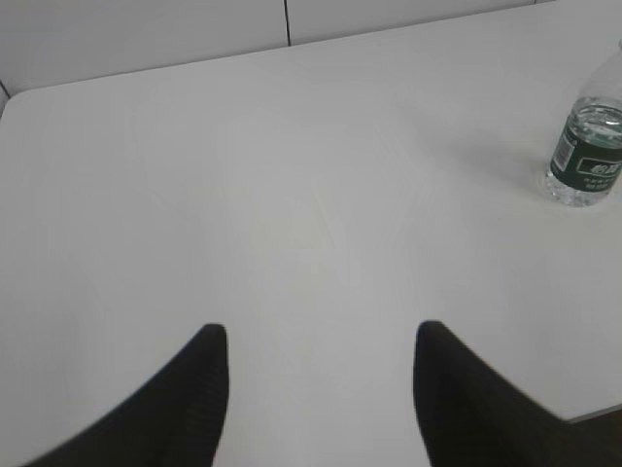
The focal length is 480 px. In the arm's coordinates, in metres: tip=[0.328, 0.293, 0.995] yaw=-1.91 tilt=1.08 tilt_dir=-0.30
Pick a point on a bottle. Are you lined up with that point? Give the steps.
Bottle: pixel (586, 162)
Spot straight below the gripper: below the image
Gap right in the image ≈ 0.215 m
Gap up in the image ≈ 0.252 m
Image right, in the arm's axes = (cos(yaw), sin(yaw)) = (cos(-1.91), sin(-1.91)) = (-0.333, -0.943)
Image up, in the arm's axes = (-sin(yaw), cos(yaw)) = (0.943, -0.333)
Move = gap right * image right + gap up * image up = 0.215 * (-0.333, -0.943) + 0.252 * (0.943, -0.333) = (0.166, -0.287) m
Goal = tip + move = (0.328, 0.293) + (0.166, -0.287) = (0.494, 0.006) m
Distance to move = sqrt(0.166^2 + (-0.287)^2) = 0.332 m
Lined up (within 0.02 m)? 0.332 >= 0.02, so no
